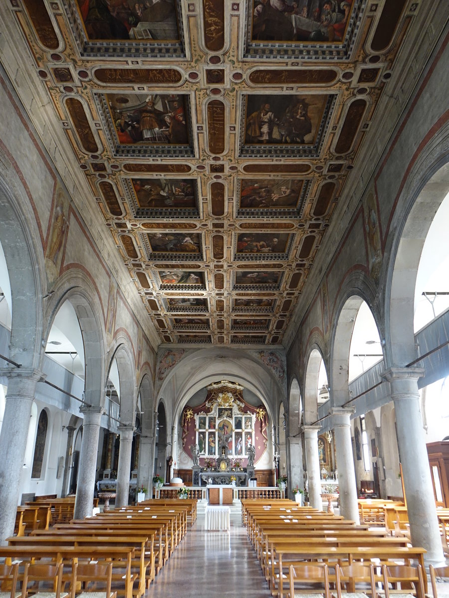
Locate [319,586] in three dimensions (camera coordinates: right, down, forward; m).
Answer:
(1.51, 4.57, 7.52)

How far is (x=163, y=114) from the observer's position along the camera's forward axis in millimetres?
9047

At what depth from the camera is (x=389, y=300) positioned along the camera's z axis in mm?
8633

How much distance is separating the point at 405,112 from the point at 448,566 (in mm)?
7088

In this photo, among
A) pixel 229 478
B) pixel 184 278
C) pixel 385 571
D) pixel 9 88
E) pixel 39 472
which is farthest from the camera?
pixel 229 478

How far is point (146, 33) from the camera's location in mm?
7441

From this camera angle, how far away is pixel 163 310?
18.7 meters

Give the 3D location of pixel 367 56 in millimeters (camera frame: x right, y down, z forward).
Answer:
(2321, -3927, 7664)

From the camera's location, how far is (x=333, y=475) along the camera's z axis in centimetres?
3133

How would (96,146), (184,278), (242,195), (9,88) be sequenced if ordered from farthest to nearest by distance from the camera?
(184,278) > (242,195) > (96,146) > (9,88)

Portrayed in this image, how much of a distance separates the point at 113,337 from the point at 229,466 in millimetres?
17479

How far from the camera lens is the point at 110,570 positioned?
5078 millimetres

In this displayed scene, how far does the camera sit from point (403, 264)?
8344 millimetres

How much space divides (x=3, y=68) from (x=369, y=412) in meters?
22.5

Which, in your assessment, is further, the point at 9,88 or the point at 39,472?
the point at 39,472

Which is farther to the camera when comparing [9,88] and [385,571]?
[9,88]

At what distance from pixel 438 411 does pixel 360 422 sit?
28.0ft

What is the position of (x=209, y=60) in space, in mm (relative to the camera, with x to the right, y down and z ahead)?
(-251, -3939, 7816)

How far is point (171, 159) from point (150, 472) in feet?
51.3

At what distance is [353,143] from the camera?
9633 mm

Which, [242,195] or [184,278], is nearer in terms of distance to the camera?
[242,195]

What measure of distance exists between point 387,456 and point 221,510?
11024 mm

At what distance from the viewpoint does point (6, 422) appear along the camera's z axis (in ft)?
27.0
